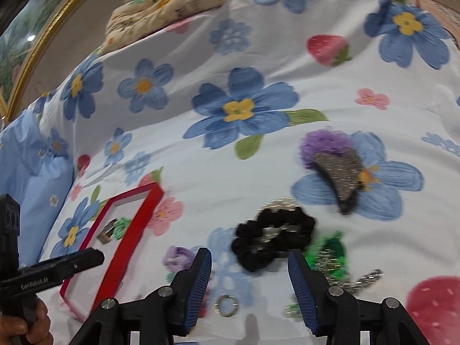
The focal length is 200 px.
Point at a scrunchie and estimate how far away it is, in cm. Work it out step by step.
Pixel: (271, 238)
Edge pixels: (233, 253), (311, 216)
Span in pixels = sqrt((311 - 233)**2 + (253 - 216)**2) = 86 px
Real span ~ 8.9 cm
Distance from the camera = focal length * real span / span in pixels = 200 * 8.9 / 86 = 20.7 cm
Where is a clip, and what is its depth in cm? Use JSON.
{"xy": [344, 176], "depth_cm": 20.8}
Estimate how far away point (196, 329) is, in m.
0.175
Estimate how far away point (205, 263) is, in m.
0.106
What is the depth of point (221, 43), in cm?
40.6
